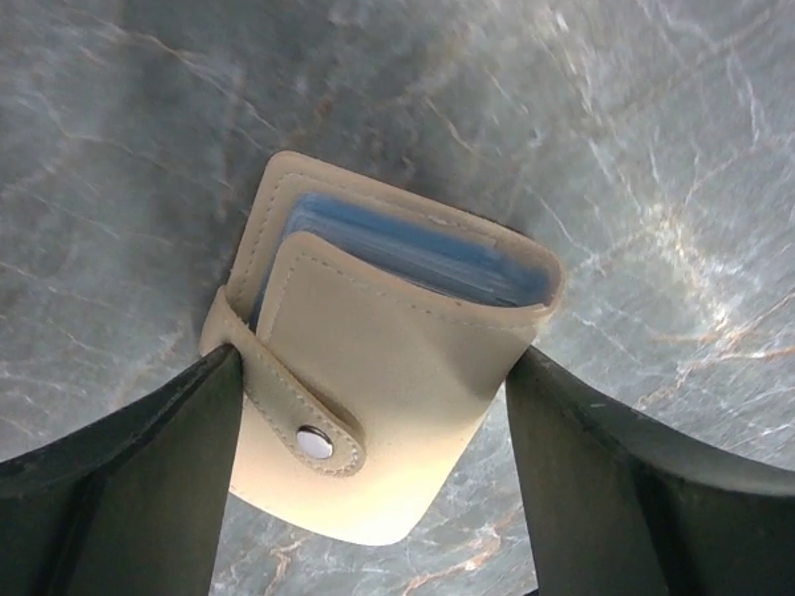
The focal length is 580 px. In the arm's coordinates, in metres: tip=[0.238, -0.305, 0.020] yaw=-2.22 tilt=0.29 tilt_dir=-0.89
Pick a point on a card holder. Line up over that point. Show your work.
Card holder: at (381, 357)
Spot straight below the gripper: (373, 350)
Error right in the picture: about 0.001 m
Error up in the picture: about 0.015 m
Picture right, in the arm's axes = (cos(yaw), sin(yaw)) = (cos(-2.22), sin(-2.22)) = (-0.605, -0.797)
Picture up, in the arm's axes = (-sin(yaw), cos(yaw)) = (0.797, -0.605)
Move = error right * picture right + error up * picture up = 0.001 * (-0.605, -0.797) + 0.015 * (0.797, -0.605) = (0.011, -0.010) m
Target = tip + move = (0.238, -0.305) + (0.011, -0.010) = (0.249, -0.315) m
Distance to move = sqrt(0.011^2 + (-0.010)^2) = 0.015 m
Lined up before moving (within 0.02 m)? 0.015 < 0.02, so yes
